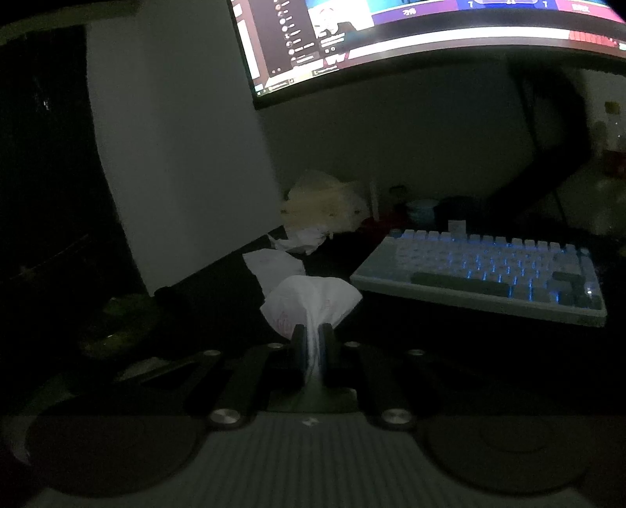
Is the camera more than 10 inches away from the white tissue near [312, 300]? Answer yes or no.

no

I'd like to know the distance between the white tissue near [312, 300] and the backlit keyboard near [481, 273].

9.6 inches

Checking: how far is the backlit keyboard near [481, 273] from my camera right now?

11.4 inches

nearer the camera? the surface at [94, 142] or the surface at [512, 93]

the surface at [512, 93]

The surface at [249, 231] or the surface at [464, 204]: which one is farther away from the camera?

the surface at [249, 231]

How much distance separates the camera from the surface at [328, 138]?

23.3 inches

Depth reading at the surface at [388, 215]?

19.5 inches

